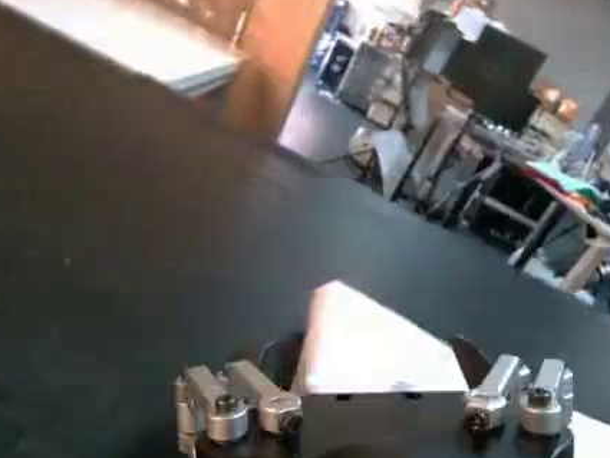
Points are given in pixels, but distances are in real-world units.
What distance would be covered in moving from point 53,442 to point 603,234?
6.167ft

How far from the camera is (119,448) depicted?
0.186 meters

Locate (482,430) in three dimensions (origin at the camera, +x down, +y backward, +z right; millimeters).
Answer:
(57, -128, 50)

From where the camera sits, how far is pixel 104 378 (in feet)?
0.690

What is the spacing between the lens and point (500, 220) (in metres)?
4.153

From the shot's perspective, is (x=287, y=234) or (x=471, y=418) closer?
(x=471, y=418)

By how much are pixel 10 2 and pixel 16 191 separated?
451 millimetres

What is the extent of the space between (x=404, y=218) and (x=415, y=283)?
0.522 feet

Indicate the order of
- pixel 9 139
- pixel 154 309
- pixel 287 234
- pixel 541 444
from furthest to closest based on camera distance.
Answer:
pixel 287 234, pixel 9 139, pixel 154 309, pixel 541 444

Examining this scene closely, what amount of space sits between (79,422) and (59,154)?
9.01 inches

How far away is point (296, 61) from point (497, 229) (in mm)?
3650

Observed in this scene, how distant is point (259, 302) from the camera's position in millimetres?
306

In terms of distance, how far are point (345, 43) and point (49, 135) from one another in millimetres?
6538

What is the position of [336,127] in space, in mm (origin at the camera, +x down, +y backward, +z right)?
(-1078, -5032, 344)

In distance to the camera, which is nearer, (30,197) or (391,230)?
(30,197)

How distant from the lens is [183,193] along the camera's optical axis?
1.267 feet

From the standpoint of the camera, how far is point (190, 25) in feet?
3.536

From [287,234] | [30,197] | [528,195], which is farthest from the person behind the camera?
[528,195]

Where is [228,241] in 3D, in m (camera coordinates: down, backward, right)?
(0.010, -0.354, -0.055)

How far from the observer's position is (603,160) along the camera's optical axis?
2832mm

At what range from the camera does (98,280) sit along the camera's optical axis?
261 millimetres

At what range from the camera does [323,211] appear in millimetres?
482

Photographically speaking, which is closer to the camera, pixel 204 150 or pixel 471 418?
pixel 471 418
